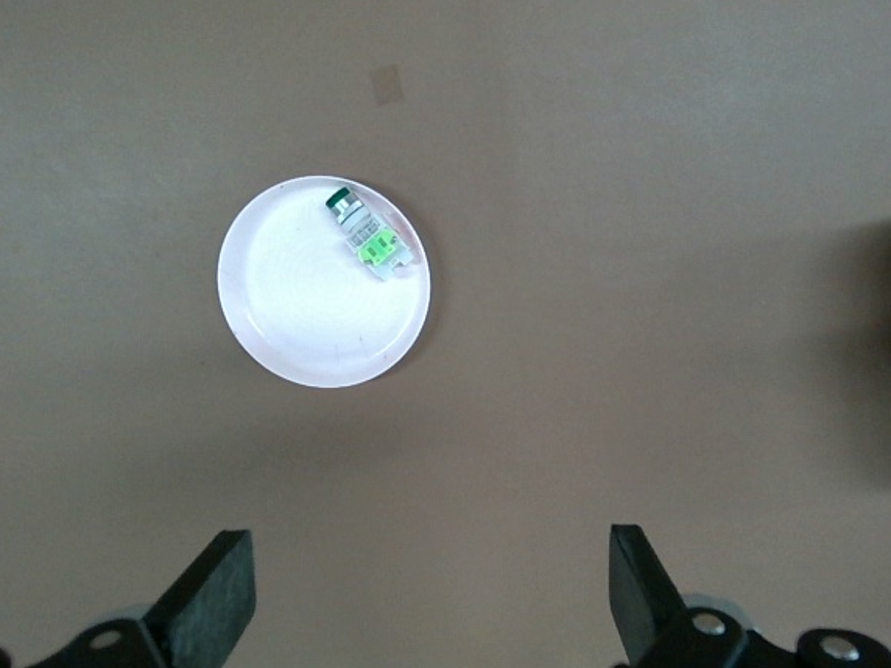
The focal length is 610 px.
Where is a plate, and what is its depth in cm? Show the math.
Location: (307, 312)
Edge pixels: (218, 281), (429, 281)
Size in pixels = 429 - 218 = 211 px
Physical size ≈ 18.5 cm
Depth = focal length × physical size / size in pixels = 610 × 18.5 / 211 = 53.5 cm
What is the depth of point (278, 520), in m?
0.583
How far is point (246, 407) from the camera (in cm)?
56.3
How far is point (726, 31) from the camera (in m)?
0.495
